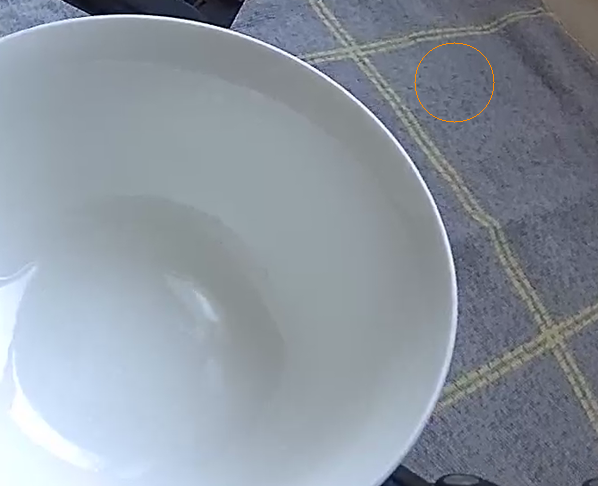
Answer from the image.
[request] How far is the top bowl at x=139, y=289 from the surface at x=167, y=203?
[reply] 2.0 cm
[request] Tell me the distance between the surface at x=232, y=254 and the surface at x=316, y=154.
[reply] 2.8 cm
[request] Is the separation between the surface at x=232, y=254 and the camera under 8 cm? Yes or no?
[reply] no
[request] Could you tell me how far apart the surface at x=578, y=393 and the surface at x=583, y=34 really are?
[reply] 22.8 cm
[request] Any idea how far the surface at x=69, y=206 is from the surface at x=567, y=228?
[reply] 20.6 cm
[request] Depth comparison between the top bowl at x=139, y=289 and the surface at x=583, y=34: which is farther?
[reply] the surface at x=583, y=34
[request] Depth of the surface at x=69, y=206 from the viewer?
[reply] 13.3 cm
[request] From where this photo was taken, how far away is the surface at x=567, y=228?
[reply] 26.1 cm
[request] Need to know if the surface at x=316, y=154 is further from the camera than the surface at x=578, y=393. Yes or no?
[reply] no
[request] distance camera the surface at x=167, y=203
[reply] 14.1 cm
